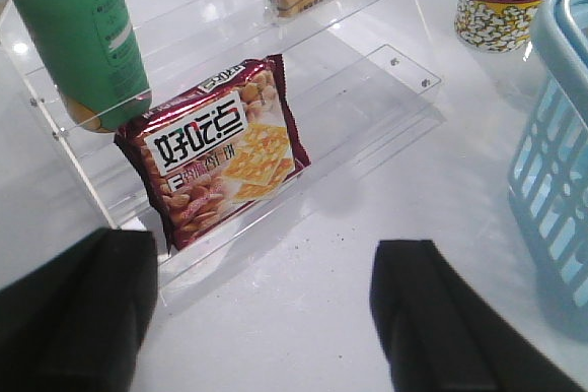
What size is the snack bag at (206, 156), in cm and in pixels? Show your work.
Physical size: about 13.3 cm
Opposite edges: (147, 189), (289, 112)
Size in pixels = sqrt((289 - 147)^2 + (189 - 112)^2) = 162 px
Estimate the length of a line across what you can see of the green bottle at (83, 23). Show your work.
Physical size: about 6.3 cm
Opposite edges: (32, 39), (127, 10)
Size in pixels = sqrt((127 - 32)^2 + (39 - 10)^2) = 99 px
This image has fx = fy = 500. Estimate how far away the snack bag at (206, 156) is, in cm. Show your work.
Distance = focal length * physical size / size in pixels = 500 * 13.3 / 162 = 41.0 cm
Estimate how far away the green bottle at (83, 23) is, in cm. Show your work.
Distance = focal length * physical size / size in pixels = 500 * 6.3 / 99 = 31.8 cm
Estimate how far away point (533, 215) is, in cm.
40.6
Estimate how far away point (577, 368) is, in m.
0.360
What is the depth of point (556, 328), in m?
0.378
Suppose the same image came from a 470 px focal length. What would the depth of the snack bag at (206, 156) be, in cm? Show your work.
Distance = focal length * physical size / size in pixels = 470 * 13.3 / 162 = 38.6 cm
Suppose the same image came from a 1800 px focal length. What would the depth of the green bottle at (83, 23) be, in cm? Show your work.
Distance = focal length * physical size / size in pixels = 1800 * 6.3 / 99 = 114.5 cm
